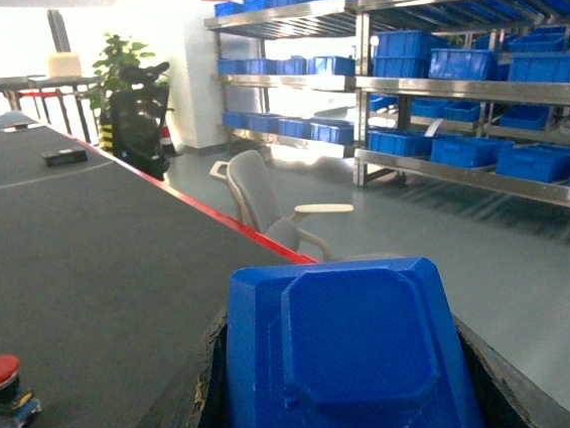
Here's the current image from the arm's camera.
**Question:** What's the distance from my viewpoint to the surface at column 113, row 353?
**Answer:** about 52.6 centimetres

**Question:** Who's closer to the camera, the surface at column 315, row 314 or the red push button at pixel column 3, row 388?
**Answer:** the surface at column 315, row 314

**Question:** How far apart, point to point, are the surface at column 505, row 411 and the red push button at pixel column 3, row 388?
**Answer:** about 47.4 centimetres

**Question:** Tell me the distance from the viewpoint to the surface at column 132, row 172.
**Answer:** about 133.2 centimetres

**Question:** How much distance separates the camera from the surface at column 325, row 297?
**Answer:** about 7.3 centimetres

